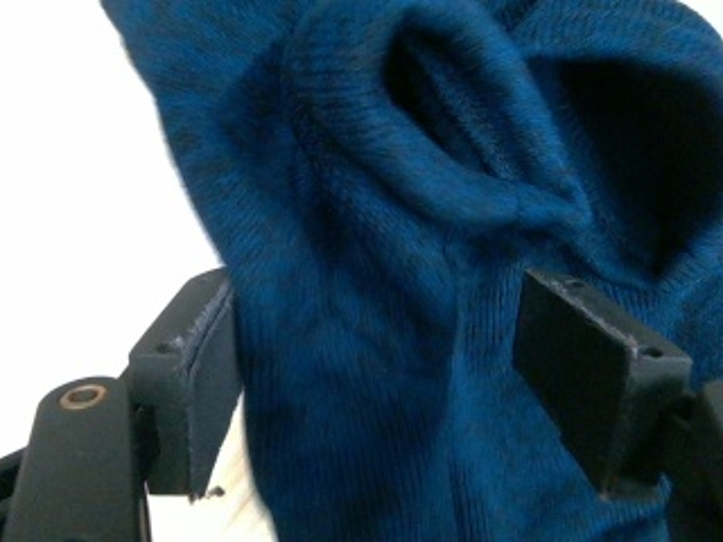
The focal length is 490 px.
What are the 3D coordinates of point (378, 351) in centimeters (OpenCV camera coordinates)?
(0.5, 2.4, 14.5)

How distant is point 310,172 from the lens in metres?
0.149

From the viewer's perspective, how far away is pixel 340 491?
0.140 m

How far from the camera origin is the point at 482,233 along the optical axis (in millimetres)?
151

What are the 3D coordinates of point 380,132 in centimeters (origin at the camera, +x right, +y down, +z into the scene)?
(0.5, -3.6, 12.9)

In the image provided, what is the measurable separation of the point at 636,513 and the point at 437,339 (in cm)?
9.5

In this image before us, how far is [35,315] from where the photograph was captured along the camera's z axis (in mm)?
156

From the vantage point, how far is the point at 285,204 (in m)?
0.145

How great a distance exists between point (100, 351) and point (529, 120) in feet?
0.496

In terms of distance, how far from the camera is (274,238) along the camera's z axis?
0.137 metres

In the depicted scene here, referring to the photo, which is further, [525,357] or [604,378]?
[525,357]

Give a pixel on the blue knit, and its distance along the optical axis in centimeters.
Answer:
(446,226), 14.5 centimeters

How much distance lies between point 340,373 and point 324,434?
0.018 meters

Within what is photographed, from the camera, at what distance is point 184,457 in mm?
75

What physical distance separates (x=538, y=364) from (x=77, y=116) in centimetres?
16.5

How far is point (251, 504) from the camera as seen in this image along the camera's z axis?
157 millimetres

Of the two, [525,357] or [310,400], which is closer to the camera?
[525,357]

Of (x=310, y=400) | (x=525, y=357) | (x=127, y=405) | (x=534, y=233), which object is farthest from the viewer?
(x=534, y=233)
